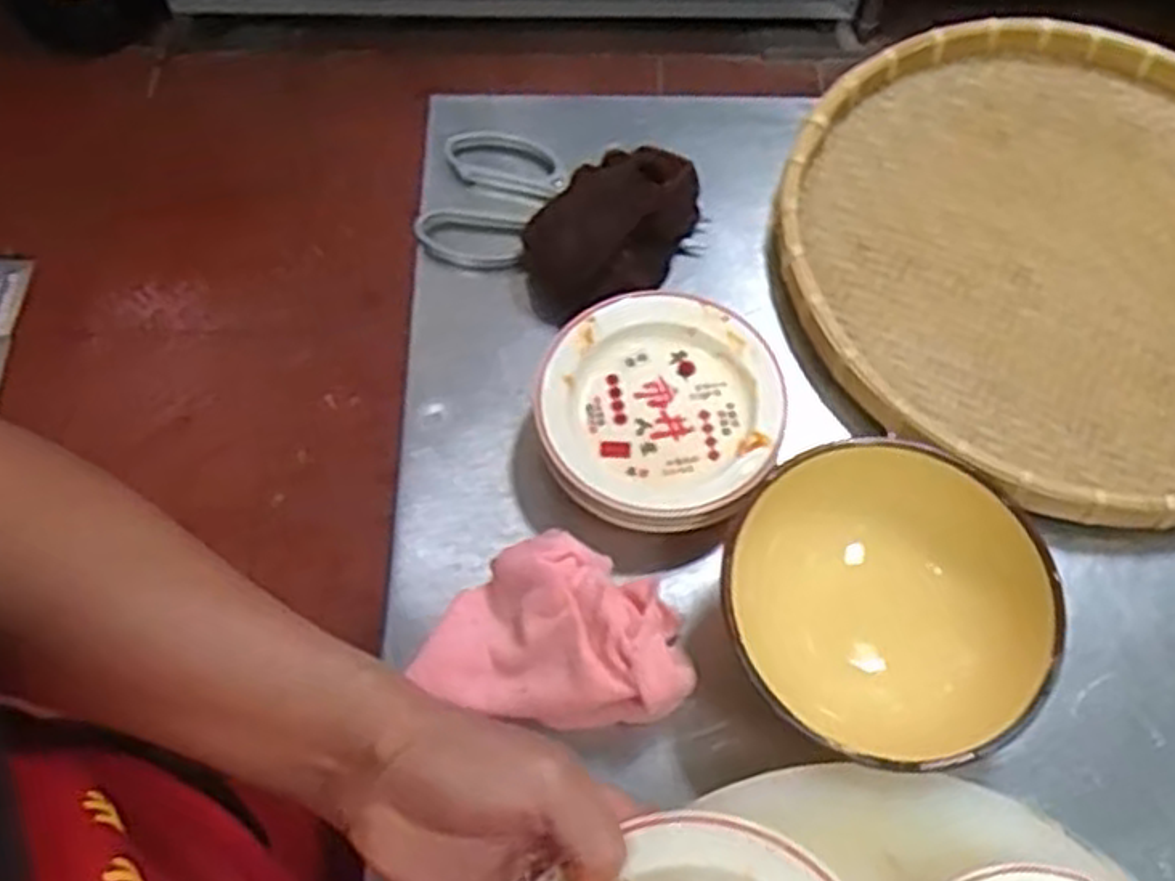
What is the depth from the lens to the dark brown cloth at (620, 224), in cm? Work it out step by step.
Edge pixels: (520, 235), (693, 235)
Physical size across the view ≈ 12.4 cm
Size in the image = 693 − 520 = 173 px
Focal length ≈ 1040 px
Depth = focal length × physical size / size in the image = 1040 × 12.4 / 173 = 74.5 cm
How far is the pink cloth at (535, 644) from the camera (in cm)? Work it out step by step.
Edge pixels: (408, 668), (694, 668)
Physical size across the view ≈ 16.5 cm
Size in the image = 694 − 408 = 286 px
Depth = focal length × physical size / size in the image = 1040 × 16.5 / 286 = 60.0 cm
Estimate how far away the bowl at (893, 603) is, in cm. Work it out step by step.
Edge pixels: (722, 603), (1064, 603)
Physical size across the view ≈ 19.9 cm
Size in the image = 1064 − 722 = 342 px
Depth = focal length × physical size / size in the image = 1040 × 19.9 / 342 = 60.5 cm
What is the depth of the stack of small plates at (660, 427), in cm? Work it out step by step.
Edge pixels: (531, 412), (787, 412)
Physical size across the view ≈ 16.7 cm
Size in the image = 787 − 531 = 256 px
Depth = focal length × physical size / size in the image = 1040 × 16.7 / 256 = 67.8 cm
